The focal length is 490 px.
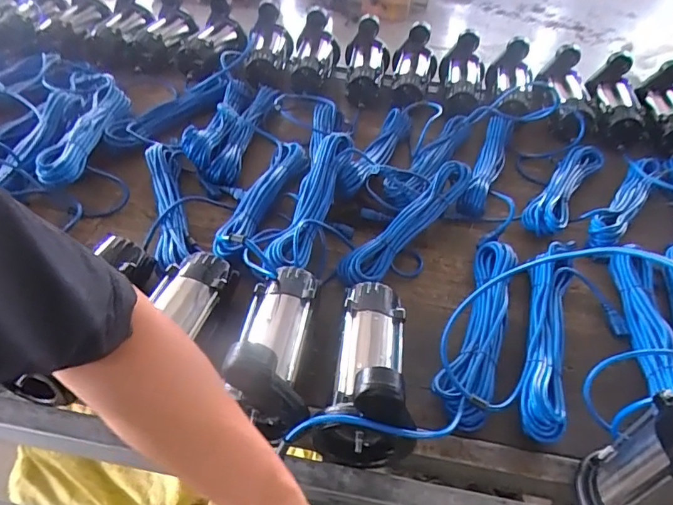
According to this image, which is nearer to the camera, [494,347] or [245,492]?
[245,492]

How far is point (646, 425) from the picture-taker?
19.72 inches

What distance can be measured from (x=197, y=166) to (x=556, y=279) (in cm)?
67.3

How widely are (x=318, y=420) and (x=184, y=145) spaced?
607mm

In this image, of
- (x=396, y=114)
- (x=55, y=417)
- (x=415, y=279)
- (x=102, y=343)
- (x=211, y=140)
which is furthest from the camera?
(x=396, y=114)

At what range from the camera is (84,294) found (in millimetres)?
329

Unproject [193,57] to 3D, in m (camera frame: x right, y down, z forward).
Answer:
(-0.352, -0.481, 1.203)

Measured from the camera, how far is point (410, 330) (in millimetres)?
756

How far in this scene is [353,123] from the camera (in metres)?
1.136

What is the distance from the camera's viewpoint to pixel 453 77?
1.223 meters

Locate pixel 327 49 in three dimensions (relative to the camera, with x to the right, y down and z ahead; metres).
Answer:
(-0.025, -0.548, 1.317)

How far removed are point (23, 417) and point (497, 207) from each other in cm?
82.2

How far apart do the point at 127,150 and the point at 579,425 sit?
931 mm

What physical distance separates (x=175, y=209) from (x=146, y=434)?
1.612ft

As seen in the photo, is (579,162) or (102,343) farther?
(579,162)

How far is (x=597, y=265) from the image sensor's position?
862 mm

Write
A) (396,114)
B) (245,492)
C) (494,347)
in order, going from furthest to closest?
(396,114), (494,347), (245,492)

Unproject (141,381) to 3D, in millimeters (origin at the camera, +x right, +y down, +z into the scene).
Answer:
(-161, 107, 402)

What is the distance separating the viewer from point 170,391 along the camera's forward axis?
1.339 feet

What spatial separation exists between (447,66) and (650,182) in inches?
21.13

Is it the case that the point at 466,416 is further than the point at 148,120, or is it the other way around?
the point at 148,120

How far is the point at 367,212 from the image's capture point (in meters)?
0.900

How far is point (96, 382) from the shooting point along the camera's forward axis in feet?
1.293
